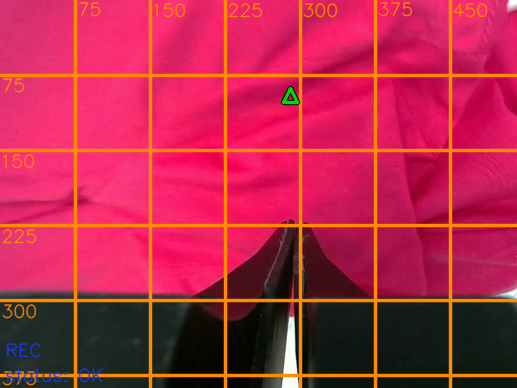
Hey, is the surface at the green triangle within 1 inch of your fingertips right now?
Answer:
no
